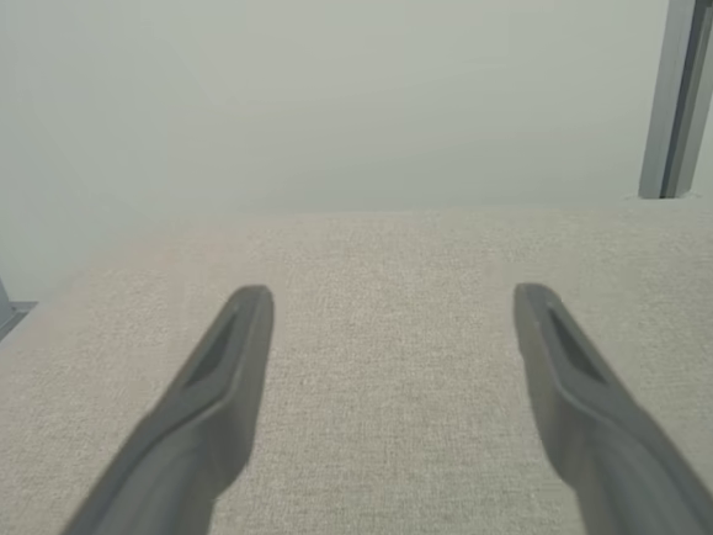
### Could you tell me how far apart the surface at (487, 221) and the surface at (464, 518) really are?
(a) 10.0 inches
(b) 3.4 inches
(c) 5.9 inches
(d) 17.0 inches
a

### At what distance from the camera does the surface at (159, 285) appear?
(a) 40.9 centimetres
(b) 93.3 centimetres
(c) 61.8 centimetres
a

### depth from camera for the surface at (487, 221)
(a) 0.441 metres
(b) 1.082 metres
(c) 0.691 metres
a

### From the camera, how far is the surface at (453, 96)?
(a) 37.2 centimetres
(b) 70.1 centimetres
b

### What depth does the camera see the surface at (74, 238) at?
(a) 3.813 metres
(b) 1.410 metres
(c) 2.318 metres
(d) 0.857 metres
d

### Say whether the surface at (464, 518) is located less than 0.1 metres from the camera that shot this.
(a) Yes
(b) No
b

